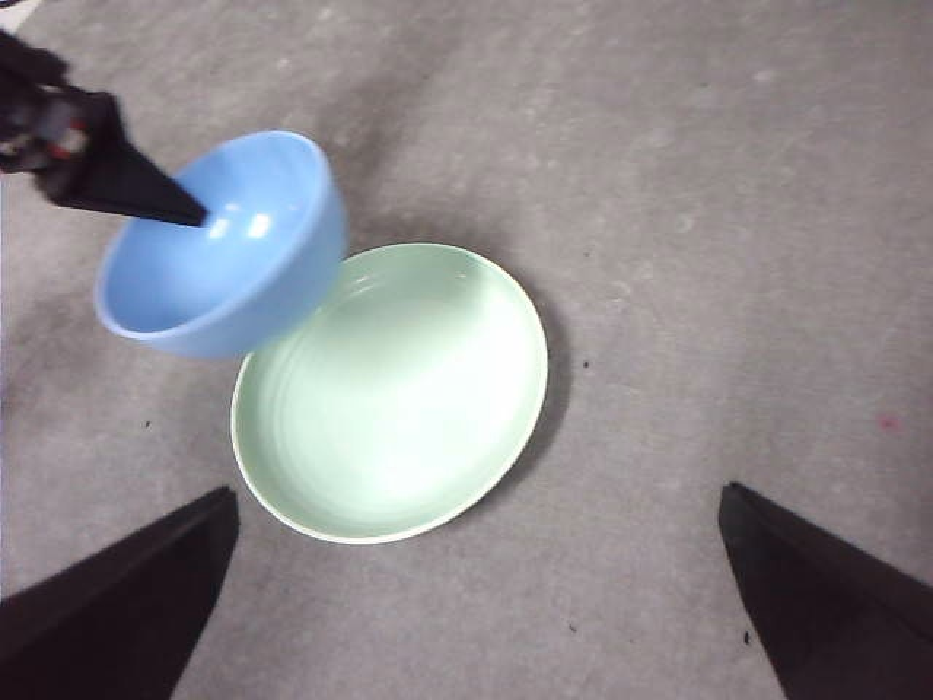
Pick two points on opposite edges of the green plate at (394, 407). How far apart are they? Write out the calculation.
Physical size: about 19.5 cm
Edge pixels: (276, 515), (512, 279)
Size in the image = sqrt((512 - 276)^2 + (515 - 279)^2) = 334 px
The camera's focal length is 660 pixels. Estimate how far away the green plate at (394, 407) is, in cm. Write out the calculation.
Depth = focal length * physical size / size in the image = 660 * 19.5 / 334 = 38.5 cm
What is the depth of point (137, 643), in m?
0.093
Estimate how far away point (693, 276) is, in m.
0.408
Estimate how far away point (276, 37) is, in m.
0.642
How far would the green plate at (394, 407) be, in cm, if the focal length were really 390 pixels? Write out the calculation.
Depth = focal length * physical size / size in the image = 390 * 19.5 / 334 = 22.8 cm
